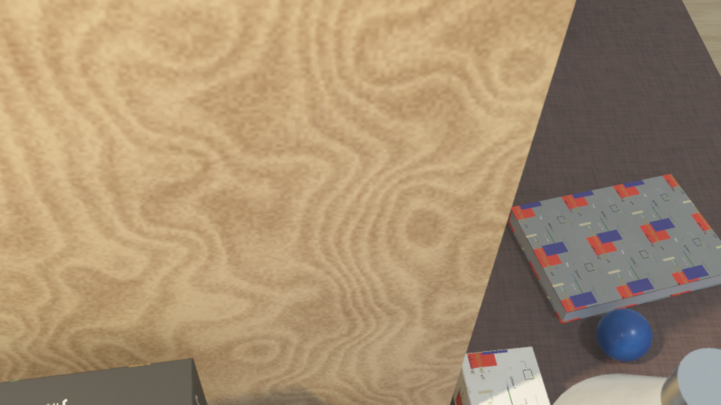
[request] If you measured straight from the ball at 624,335 to the book at 617,247 with a ruler, what would you get?
[reply] 10.5 centimeters
[request] What's the range from the camera to the book at 617,247?
[reply] 64.3 centimeters
[request] How far away does the ball at 624,335 sit from the point where this was shot?
[reply] 56.3 centimeters
[request] Camera-to-point 225,12 range?
[reply] 22.6 centimeters
[request] Which has more distance from the camera: point 2,349 or point 98,149?
[reply] Point 2,349
